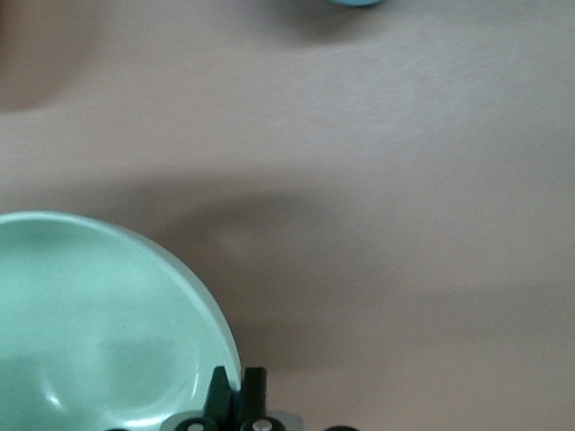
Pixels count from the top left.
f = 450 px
Q1. What is the distance between the camera and point (127,315)?
A: 35.6 cm
B: 9.4 cm
C: 18.3 cm
D: 4.8 cm
A1. C

Q2. Looking at this photo, what's the depth of point (297,343)?
A: 43.0 cm
B: 24.2 cm
A2. B

Q3. Is point (513,21) less than 41 cm from the camera?
A: No
B: Yes
A3. B

Q4. From where this photo was taken, how far away is point (249,187)?
A: 23.0 cm
B: 73.6 cm
C: 33.9 cm
D: 50.0 cm
A4. A

Q5. Give me the range from the camera to point (104,164).
A: 84.3 cm
B: 11.9 cm
C: 22.9 cm
D: 43.9 cm
A5. C

Q6. What's the depth of point (29,158) in this frame?
A: 87.4 cm
B: 22.8 cm
C: 11.6 cm
D: 44.6 cm
A6. B

Q7. How far does the camera sit from point (557,148)?
A: 13.6 cm
B: 22.8 cm
A7. B

